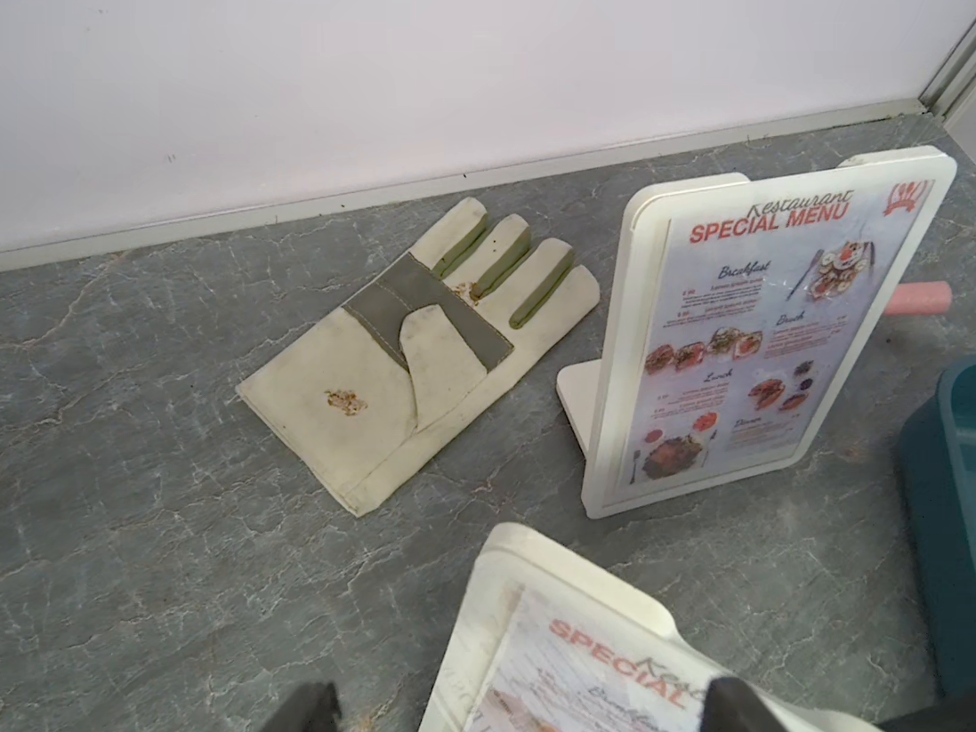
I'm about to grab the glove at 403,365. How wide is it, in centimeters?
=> It measures about 13.3 centimeters.
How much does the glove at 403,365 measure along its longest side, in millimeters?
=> I make the glove at 403,365 about 240 millimeters.
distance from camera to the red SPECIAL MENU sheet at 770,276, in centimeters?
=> About 29.8 centimeters from the camera.
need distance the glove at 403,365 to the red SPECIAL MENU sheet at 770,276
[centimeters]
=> I'd say 25.4 centimeters.
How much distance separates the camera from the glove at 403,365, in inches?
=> Close to 17.3 inches.
